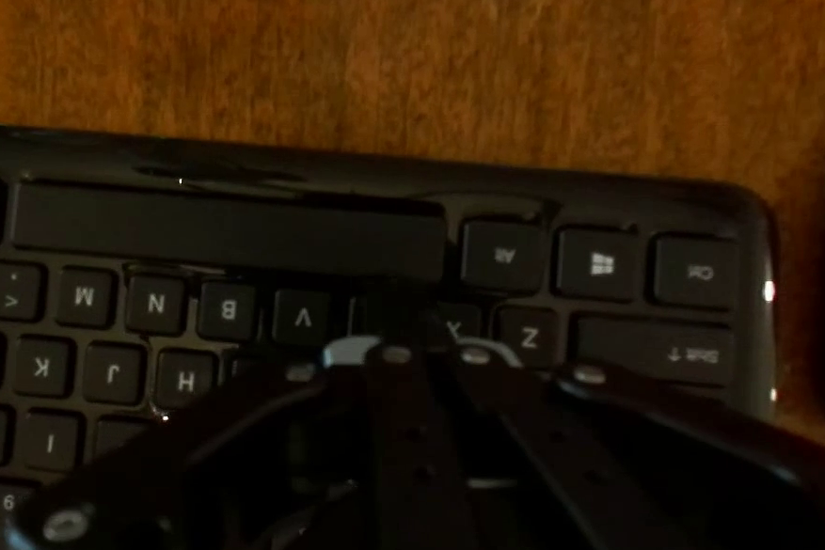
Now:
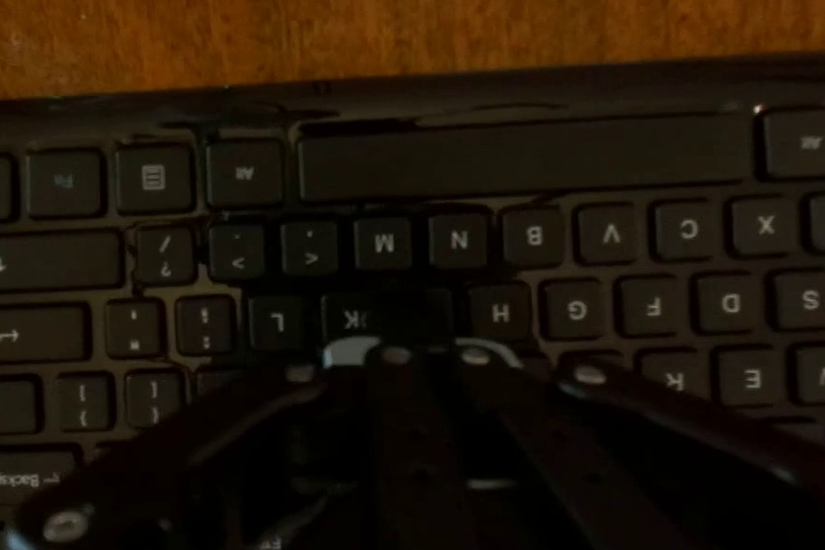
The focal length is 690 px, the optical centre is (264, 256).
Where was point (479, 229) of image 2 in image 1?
[176, 295]
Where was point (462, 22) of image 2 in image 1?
[209, 91]
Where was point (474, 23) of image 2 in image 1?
[221, 93]
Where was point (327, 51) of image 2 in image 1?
[78, 100]
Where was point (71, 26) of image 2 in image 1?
out of view
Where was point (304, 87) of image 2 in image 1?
[37, 133]
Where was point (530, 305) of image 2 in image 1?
[215, 376]
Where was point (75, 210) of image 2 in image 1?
out of view
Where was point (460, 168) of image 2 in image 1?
[167, 233]
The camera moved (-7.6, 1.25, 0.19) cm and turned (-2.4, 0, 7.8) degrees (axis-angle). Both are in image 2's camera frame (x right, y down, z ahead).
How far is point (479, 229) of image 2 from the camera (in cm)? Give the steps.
Same point in image 1: (176, 295)
Lens distortion: small
With the camera's turn undone = (176, 295) rotated by (2.4, 0, -7.8) degrees = (180, 278)
Disparity in x = 180 − 479 = -299 px
Pixels from centre = 180 − 264 = -84 px
Depth = (focal length × move right − pixels from centre × move ahead) ÷ disparity = (690 × (-7.6) − (-84) × 0.19) ÷ (-299) = (-5244 − (-15.96)) ÷ (-299) = -5228.04 ÷ (-299) = 17.5 cm
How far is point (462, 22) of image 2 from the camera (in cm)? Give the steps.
Same point in image 1: (209, 91)
Lens distortion: small
With the camera's turn undone = (209, 91) rotated by (2.4, 0, -7.8) degrees = (184, 69)
Disparity in x = 184 − 462 = -278 px
Pixels from centre = 184 − 264 = -80 px
Depth = (focal length × move right − pixels from centre × move ahead) ÷ disparity = (690 × (-7.6) − (-80) × 0.19) ÷ (-278) = (-5244 − (-15.2)) ÷ (-278) = -5228.8 ÷ (-278) = 18.8 cm
